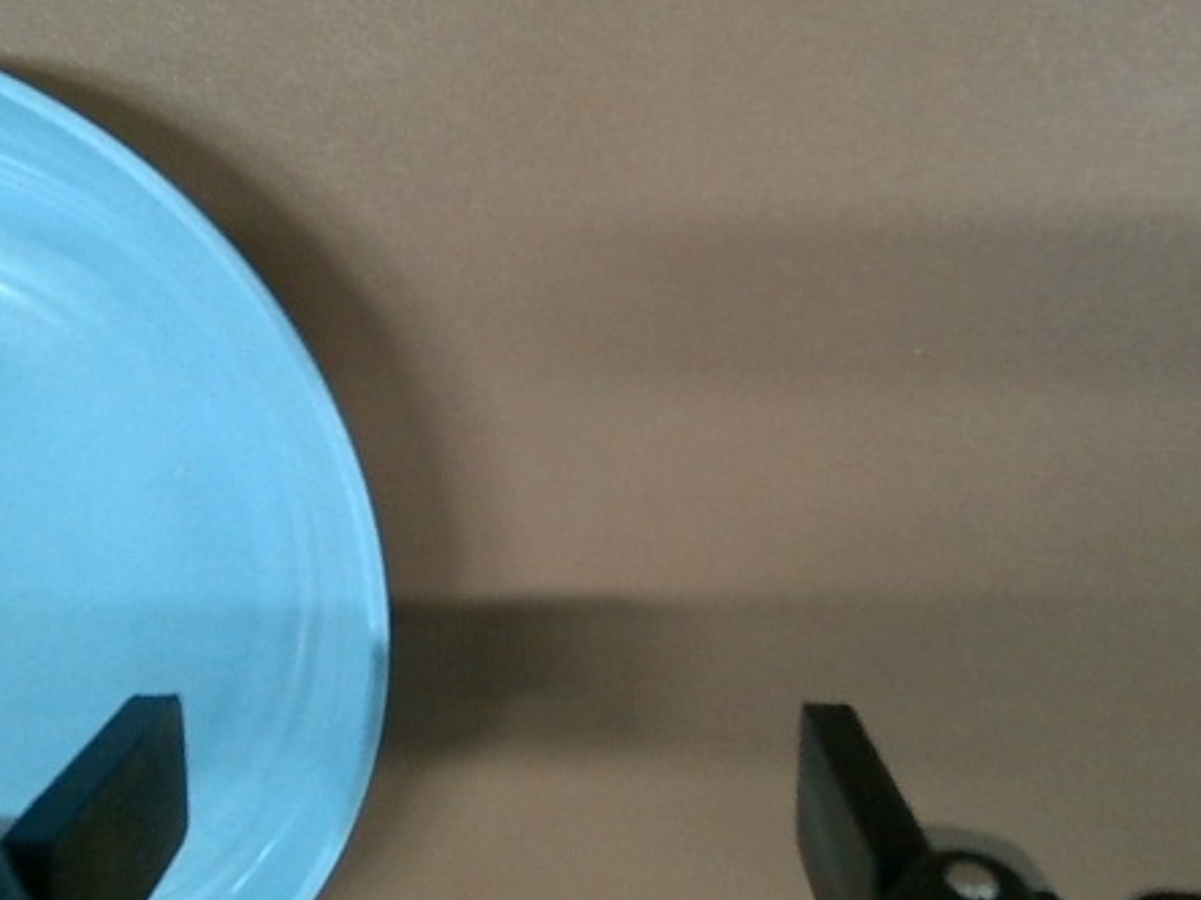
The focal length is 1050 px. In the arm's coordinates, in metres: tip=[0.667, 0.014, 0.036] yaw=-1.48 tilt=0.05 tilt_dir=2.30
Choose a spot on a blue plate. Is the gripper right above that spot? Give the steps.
Blue plate: at (31, 475)
Where the gripper would land: (521, 624)
Offset right in the image ≈ -0.092 m
Offset up in the image ≈ 0.031 m
Image right, in the arm's axes = (cos(yaw), sin(yaw)) = (cos(-1.48), sin(-1.48)) = (0.091, -0.996)
Image up, in the arm's axes = (-sin(yaw), cos(yaw)) = (0.996, 0.091)
Move = offset right × image right + offset up × image up = -0.092 × (0.091, -0.996) + 0.031 × (0.996, 0.091) = (0.023, 0.094) m
Goal = tip + move = (0.667, 0.014) + (0.023, 0.094) = (0.690, 0.108) m
Length of the move = √(0.023² + 0.094²) = 0.097 m
Lined up (within 0.02 m)? 0.097 ≥ 0.02, so no
